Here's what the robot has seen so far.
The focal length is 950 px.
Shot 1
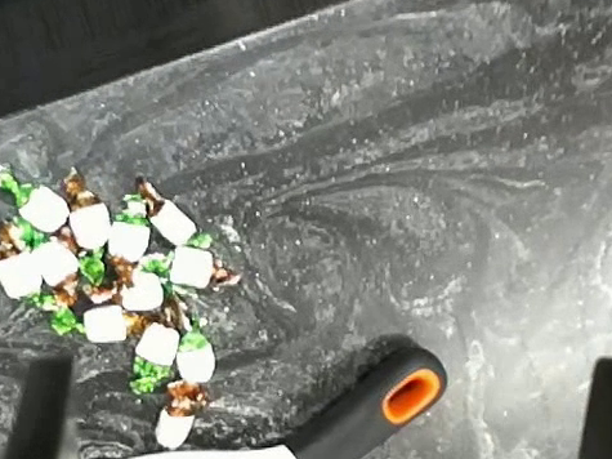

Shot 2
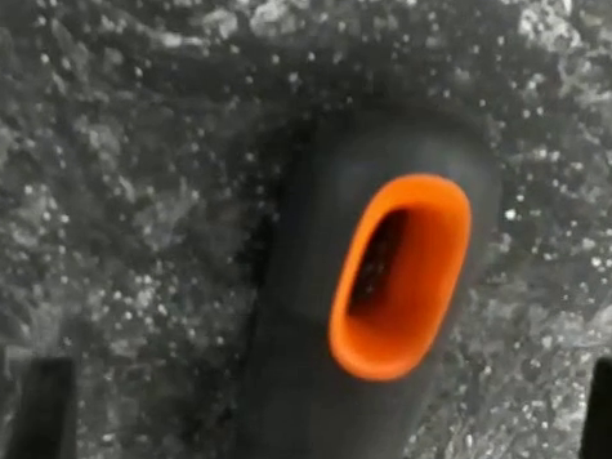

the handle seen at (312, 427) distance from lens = 162 mm
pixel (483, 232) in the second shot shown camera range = 164 mm
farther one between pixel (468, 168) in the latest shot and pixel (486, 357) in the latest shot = pixel (486, 357) in the latest shot
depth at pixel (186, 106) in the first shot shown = 508 mm
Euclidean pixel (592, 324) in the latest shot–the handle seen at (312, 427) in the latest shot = 74 mm
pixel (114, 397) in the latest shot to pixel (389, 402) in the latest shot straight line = 55 mm
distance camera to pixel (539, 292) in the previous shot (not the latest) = 586 mm
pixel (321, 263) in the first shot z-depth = 543 mm
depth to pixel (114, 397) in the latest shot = 181 mm
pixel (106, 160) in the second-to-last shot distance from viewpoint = 501 mm
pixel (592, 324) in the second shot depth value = 207 mm
